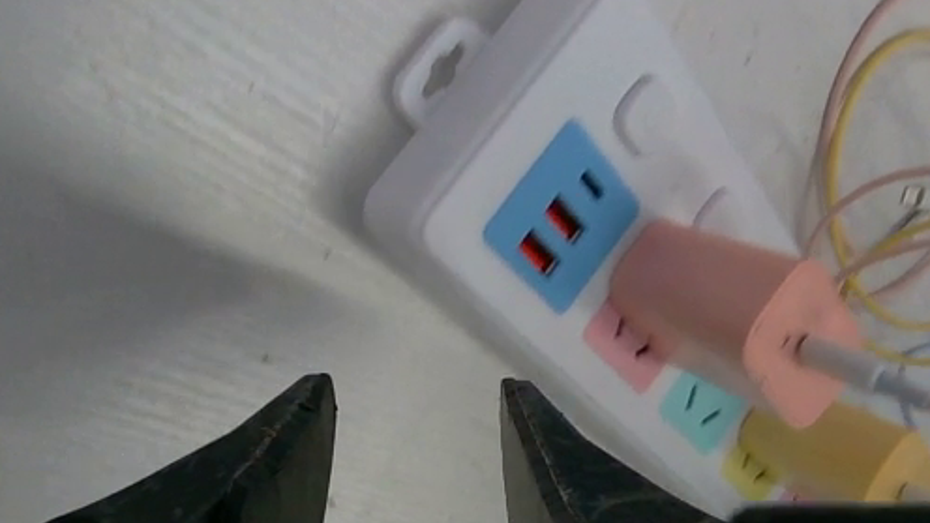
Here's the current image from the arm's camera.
Q: Going 130 mm along the direction the fingers point: short of the white power strip at (x=570, y=132) still?
(A) Yes
(B) No
A: (B)
Q: What lateral offset do the fingertips have to make up to be aligned with the plug at (x=728, y=306)?
(A) left 67 mm
(B) right 67 mm
A: (B)
Q: Sideways move to line up with the white power strip at (x=570, y=132), please.
(A) left 34 mm
(B) right 34 mm
A: (B)
Q: Determine the axial distance between the fingertips and the plug at (x=728, y=306).
(A) 20 mm
(B) 10 mm
A: (A)
